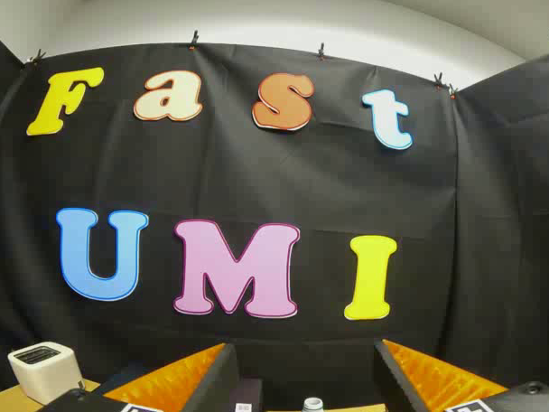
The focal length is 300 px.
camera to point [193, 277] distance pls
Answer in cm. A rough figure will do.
I'd estimate 81cm.
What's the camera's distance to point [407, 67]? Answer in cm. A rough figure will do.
Maybe 119cm.
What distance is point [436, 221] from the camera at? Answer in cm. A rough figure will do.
95cm or so.
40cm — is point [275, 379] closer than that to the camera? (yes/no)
No
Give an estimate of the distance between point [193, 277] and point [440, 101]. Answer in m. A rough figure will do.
The distance is about 1.28m.
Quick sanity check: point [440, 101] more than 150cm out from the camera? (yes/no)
No
